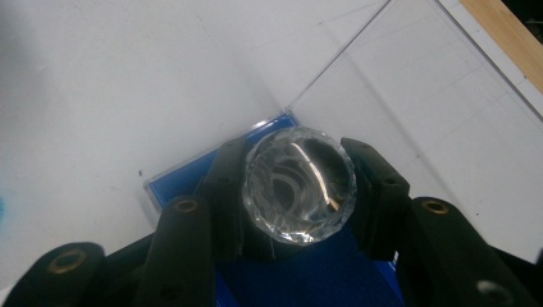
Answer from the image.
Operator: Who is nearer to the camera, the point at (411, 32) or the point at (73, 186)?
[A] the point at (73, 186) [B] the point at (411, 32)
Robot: [A]
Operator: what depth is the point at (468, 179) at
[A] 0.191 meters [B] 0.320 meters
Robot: [A]
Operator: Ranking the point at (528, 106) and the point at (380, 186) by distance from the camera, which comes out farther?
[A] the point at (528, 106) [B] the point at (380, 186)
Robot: [A]
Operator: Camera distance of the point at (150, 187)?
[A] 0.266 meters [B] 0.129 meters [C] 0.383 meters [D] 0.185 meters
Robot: [B]
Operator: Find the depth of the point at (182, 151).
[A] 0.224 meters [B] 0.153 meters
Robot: [B]
